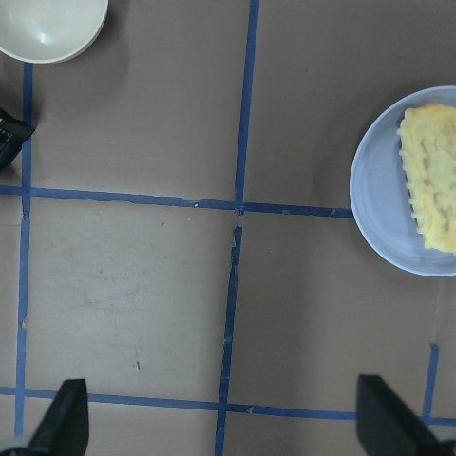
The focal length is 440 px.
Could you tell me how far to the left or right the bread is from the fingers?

The left/right displacement of the bread relative to the tool tip is 0.239 m to the right.

